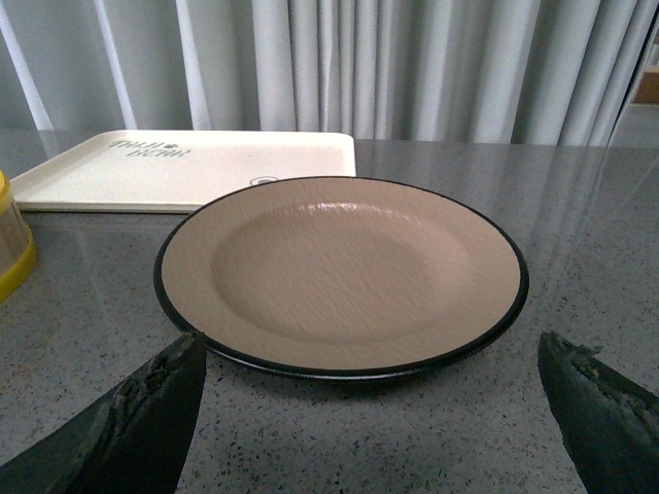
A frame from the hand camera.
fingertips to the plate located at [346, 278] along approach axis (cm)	16.3
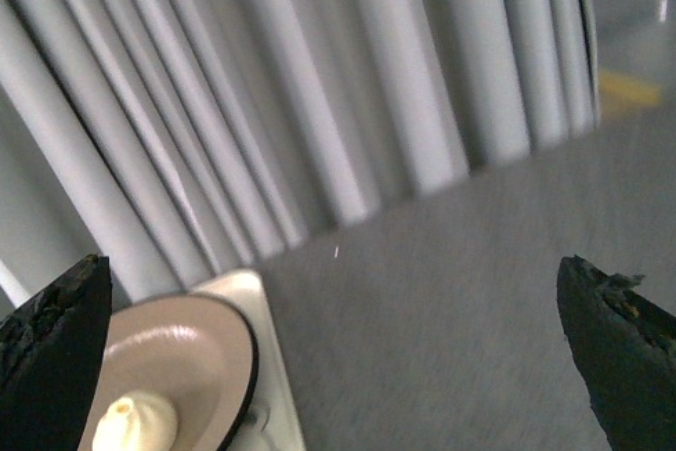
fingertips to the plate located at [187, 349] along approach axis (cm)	26.3
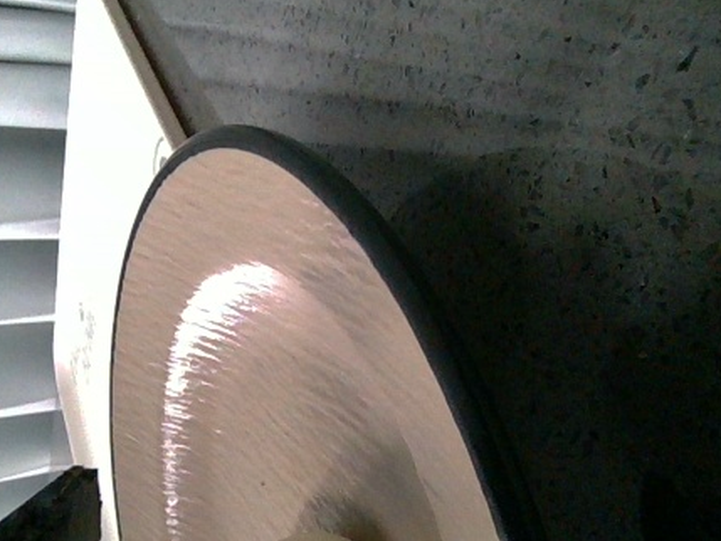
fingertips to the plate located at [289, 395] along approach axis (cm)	8.1
